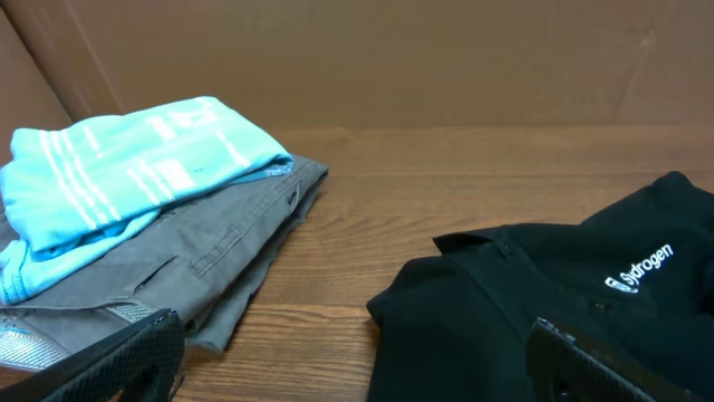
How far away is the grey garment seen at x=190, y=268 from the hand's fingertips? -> 18.4 cm.
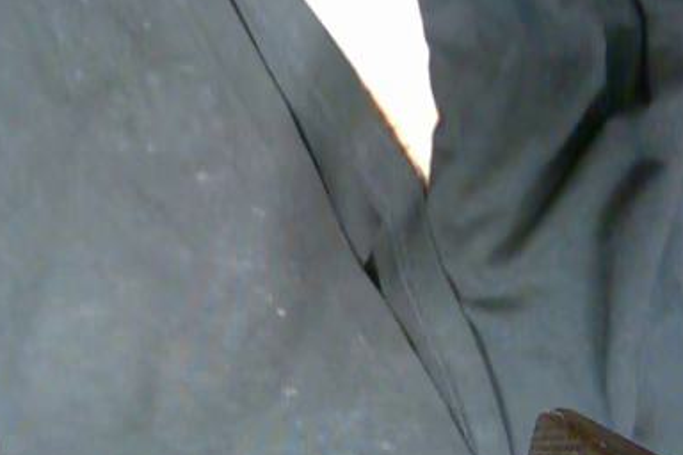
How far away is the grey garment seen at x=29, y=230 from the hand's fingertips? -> 22.7 cm.
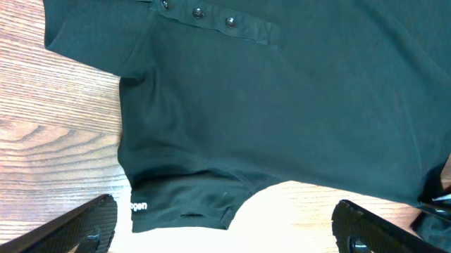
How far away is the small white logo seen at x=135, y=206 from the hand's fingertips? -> 21.1 cm.
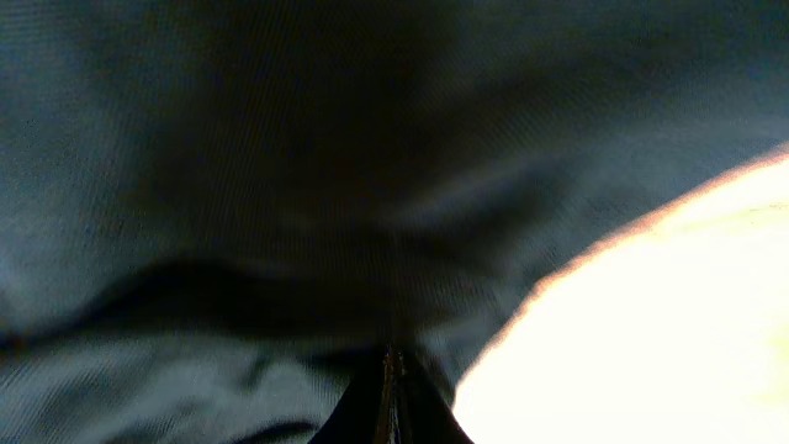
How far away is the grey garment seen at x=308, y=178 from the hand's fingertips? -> 4.8 cm.
